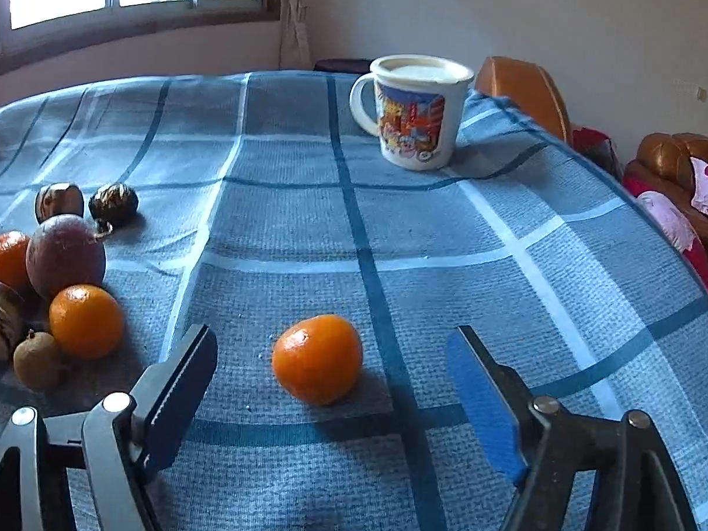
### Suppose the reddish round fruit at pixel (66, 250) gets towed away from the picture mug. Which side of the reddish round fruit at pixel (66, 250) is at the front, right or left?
Left

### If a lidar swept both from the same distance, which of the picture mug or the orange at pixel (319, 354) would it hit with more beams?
The picture mug

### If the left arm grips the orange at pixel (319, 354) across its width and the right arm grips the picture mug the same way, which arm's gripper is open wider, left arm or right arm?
Right arm

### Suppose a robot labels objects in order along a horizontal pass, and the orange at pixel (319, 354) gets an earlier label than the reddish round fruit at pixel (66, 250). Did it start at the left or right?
Right

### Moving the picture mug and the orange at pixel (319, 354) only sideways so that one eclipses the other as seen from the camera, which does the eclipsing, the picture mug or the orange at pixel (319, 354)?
The orange

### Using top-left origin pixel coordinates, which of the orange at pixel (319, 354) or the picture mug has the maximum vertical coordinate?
The orange

